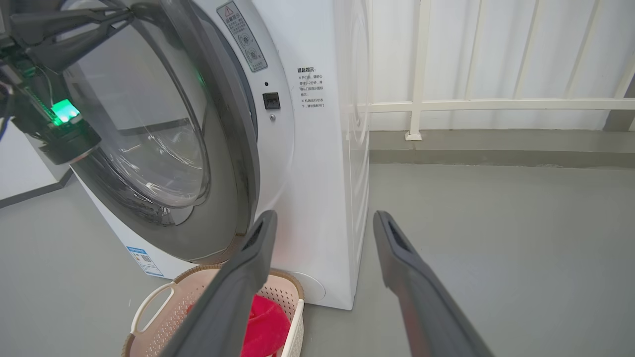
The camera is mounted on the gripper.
<question>Tell me: the surface at (462, 83) or the surface at (497, 229), which is nearer the camera?</question>
<answer>The surface at (497, 229).</answer>
<question>Looking at this photo, what's the depth of the surface at (77, 240)? Measure in m.</question>
<answer>Around 0.954 metres.</answer>
<question>How far back is the surface at (529, 185) relative to the surface at (148, 329), as seen by the camera? Measure in m.</question>
<answer>Around 0.462 metres.</answer>
<question>Where along the depth axis is the surface at (62, 216), counting from the camera? Measure in m.</question>
<answer>Around 1.131 metres.</answer>
<question>For this image, determine the depth of the surface at (460, 75). Measure in m.</question>
<answer>Around 1.088 metres.</answer>
<question>dist the surface at (497, 229) to the surface at (529, 185)? Measure in m.</question>
<answer>Around 0.344 metres.</answer>
